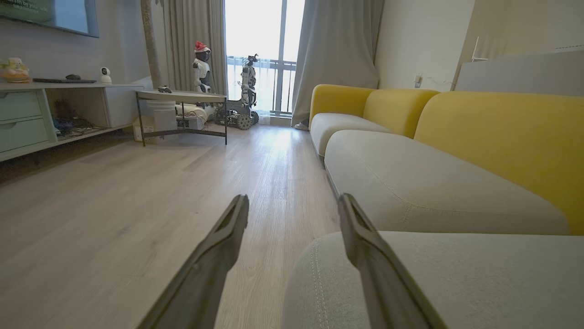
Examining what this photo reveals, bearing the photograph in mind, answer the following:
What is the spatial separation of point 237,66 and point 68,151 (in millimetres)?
2379

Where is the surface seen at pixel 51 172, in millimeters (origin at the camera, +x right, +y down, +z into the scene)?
(-1458, 56, 1332)

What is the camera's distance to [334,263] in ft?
1.136

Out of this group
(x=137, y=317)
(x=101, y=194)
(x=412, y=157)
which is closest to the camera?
(x=137, y=317)

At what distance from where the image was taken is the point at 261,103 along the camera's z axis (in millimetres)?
3586

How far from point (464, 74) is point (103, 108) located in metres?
2.620

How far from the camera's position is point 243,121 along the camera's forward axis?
10.004 ft

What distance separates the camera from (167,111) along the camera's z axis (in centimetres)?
207.8

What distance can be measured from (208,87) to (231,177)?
6.877 ft

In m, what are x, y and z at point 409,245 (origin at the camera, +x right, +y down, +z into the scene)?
(0.194, 0.134, 0.368)

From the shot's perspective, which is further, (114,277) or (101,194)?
(101,194)

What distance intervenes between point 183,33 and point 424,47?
2973mm

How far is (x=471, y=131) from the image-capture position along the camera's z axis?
103.6 centimetres

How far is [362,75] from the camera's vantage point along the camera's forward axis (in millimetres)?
3063

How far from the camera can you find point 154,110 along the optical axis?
6.447 ft

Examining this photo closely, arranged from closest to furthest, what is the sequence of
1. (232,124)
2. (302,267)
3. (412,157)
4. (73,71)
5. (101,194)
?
(302,267) < (412,157) < (101,194) < (73,71) < (232,124)

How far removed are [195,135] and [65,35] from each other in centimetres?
128.2

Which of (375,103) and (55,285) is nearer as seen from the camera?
(55,285)

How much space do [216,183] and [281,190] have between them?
1.302ft

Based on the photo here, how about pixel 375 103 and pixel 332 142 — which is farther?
pixel 375 103

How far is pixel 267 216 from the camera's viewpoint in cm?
107.0

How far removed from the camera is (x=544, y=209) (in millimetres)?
589

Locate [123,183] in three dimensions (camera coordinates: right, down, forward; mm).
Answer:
(-947, 114, 1269)
